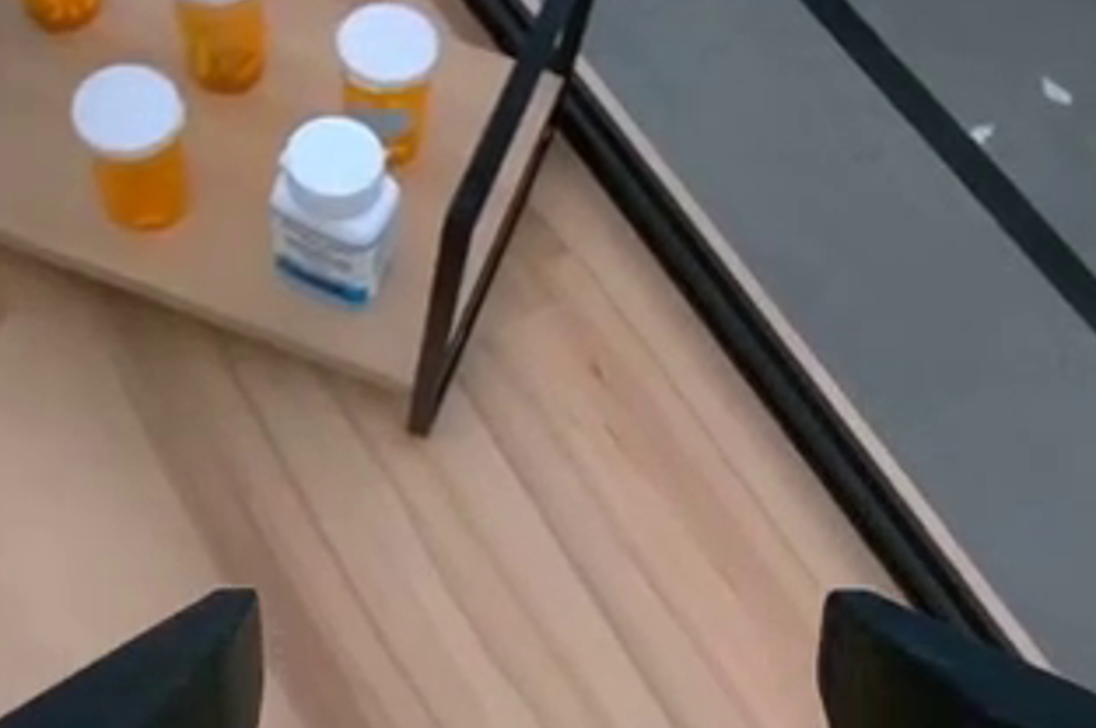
1. Would 'it's to the right of the white cap at pixel (124, 99)' be a correct hint for locating the white bottle at pixel (334, 204) in this photo?
yes
2. For the longest reach from an image edge to the white cap at pixel (124, 99), should the arm enter from the left or right edge?
right
